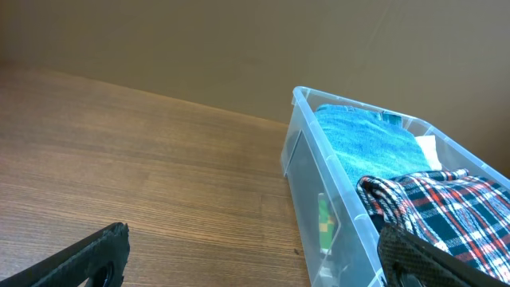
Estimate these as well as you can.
Tell me the along-axis distance from the gripper's tips to the container at (304, 163). Answer in a sentence. Answer: Ignoring sideways offset, the container at (304, 163) is ahead of the fingertips along the tool axis by 240 millimetres.
What lateral offset do the fingertips have to make up to be aligned with the container at (304, 163)? Answer in a sentence. Answer: The left/right gap between the gripper fingers and the container at (304, 163) measures 68 millimetres to the right.
